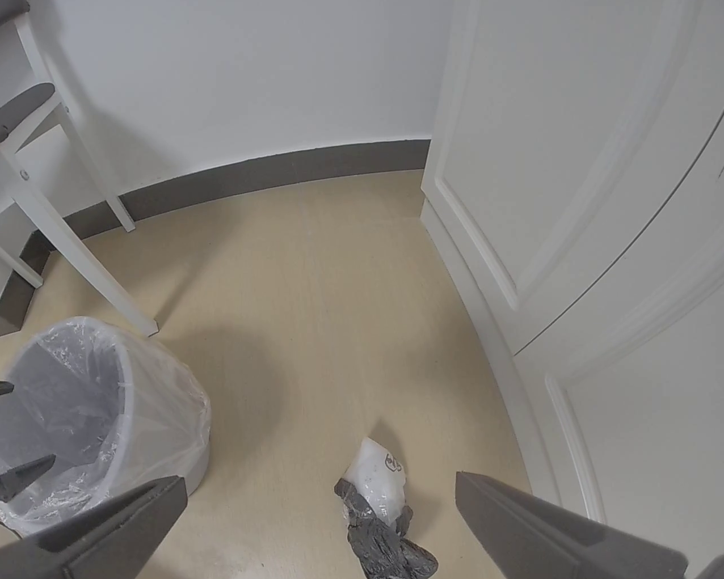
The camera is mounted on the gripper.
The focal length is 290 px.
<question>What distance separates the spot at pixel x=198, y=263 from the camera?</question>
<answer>That's 58.9 centimeters.</answer>
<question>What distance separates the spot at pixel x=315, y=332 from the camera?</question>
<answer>That's 51.2 centimeters.</answer>
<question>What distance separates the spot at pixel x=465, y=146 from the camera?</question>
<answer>That's 44.6 centimeters.</answer>
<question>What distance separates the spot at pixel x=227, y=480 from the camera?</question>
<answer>That's 34.9 centimeters.</answer>
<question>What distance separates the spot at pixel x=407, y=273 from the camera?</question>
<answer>That's 60.6 centimeters.</answer>
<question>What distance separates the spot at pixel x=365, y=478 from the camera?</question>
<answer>That's 31.3 centimeters.</answer>
